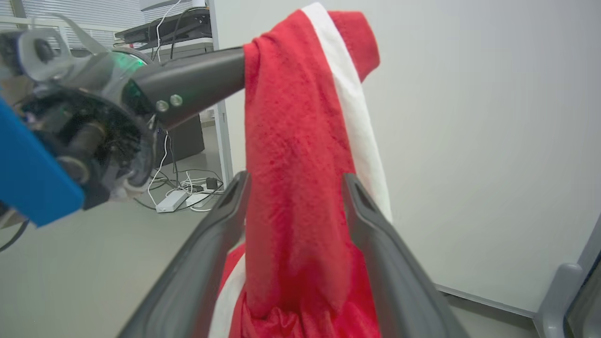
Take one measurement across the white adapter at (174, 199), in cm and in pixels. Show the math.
Real size ≈ 16.9 cm
Edge pixels: (160, 212), (184, 191)
Apparent size = √((184 - 160)² + (212 - 191)²) = 32 px
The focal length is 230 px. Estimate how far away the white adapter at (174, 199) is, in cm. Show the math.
Distance = focal length × real size / apparent size = 230 × 16.9 / 32 = 121.5 cm
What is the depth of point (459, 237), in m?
0.560
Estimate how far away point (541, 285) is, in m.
0.502
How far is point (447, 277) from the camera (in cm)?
60.7
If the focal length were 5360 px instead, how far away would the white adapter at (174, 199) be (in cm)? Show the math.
Distance = focal length × real size / apparent size = 5360 × 16.9 / 32 = 2830.7 cm
